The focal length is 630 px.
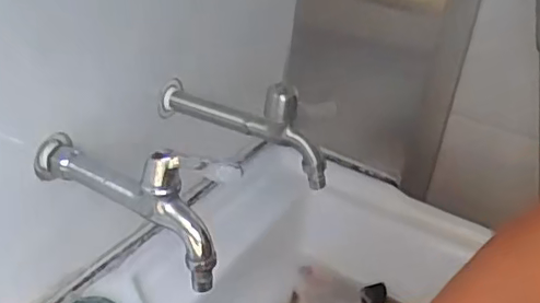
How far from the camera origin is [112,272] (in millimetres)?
618

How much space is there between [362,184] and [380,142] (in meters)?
0.177

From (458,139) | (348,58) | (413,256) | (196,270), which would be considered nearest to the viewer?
(196,270)

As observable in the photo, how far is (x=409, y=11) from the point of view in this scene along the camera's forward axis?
1132 millimetres

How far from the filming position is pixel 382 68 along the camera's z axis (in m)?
1.159

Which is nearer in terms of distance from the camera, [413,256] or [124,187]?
[124,187]

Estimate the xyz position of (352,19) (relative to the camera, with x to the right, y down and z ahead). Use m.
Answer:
(0.141, -0.227, 1.087)

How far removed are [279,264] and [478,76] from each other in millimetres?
435

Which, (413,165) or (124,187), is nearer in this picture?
(124,187)

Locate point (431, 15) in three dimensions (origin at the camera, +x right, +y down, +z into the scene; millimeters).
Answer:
(292, -246, 1150)

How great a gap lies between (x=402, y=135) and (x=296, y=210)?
0.883ft

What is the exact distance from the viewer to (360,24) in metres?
1.103

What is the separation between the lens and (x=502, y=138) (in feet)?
3.303

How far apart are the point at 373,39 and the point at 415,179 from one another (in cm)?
27.4

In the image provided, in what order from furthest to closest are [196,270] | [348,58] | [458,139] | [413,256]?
[348,58] → [458,139] → [413,256] → [196,270]

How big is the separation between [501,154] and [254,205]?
431 mm

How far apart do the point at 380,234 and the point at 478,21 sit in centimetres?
36.6

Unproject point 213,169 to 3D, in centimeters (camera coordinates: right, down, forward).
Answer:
(-7.5, 2.3, 84.0)

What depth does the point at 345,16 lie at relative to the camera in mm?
1077

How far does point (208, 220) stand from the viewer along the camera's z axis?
82.1cm

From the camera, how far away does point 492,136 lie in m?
1.007

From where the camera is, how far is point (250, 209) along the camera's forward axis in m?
0.828
